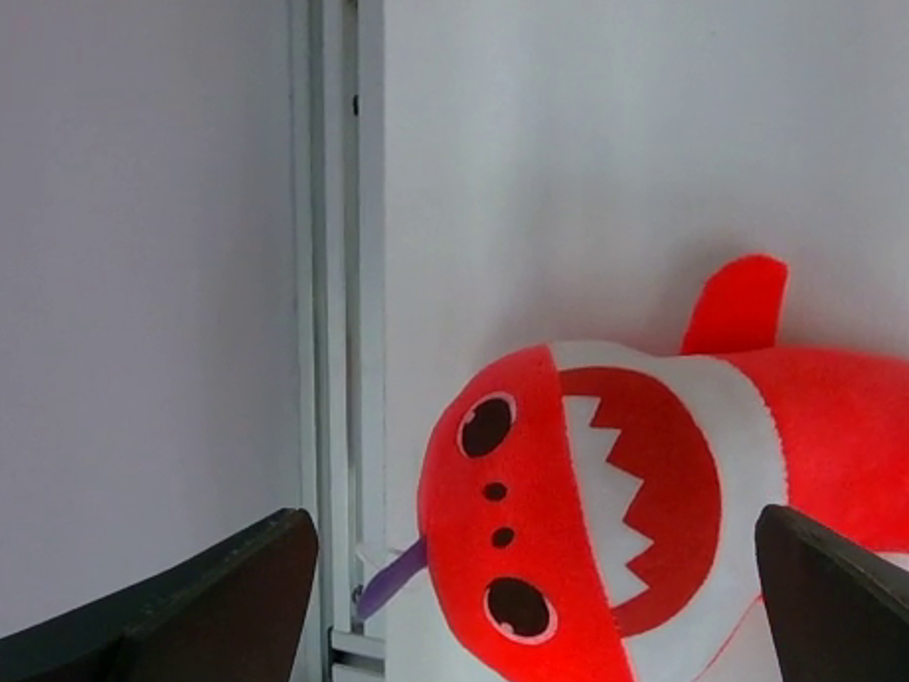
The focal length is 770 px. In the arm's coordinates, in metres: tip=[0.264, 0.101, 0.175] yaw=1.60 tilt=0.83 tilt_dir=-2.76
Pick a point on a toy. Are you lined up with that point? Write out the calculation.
Toy: pixel (599, 477)
Spot straight below the gripper: (623, 472)
Offset right in the image: about -0.006 m
Offset up in the image: about -0.002 m
Image right, in the arm's axes = (cos(yaw), sin(yaw)) = (cos(1.60), sin(1.60)) = (-0.029, 1.000)
Image up, in the arm's axes = (-sin(yaw), cos(yaw)) = (-1.000, -0.029)
Move = offset right * image right + offset up * image up = -0.006 * (-0.029, 1.000) + (-0.002) * (-1.000, -0.029) = (0.002, -0.006) m
New position = tip + move = (0.264, 0.101) + (0.002, -0.006) = (0.266, 0.095) m
Length of the move = sqrt(0.002^2 + (-0.006)^2) = 0.006 m
Lined up (within 0.02 m)? 0.006 < 0.02, so yes
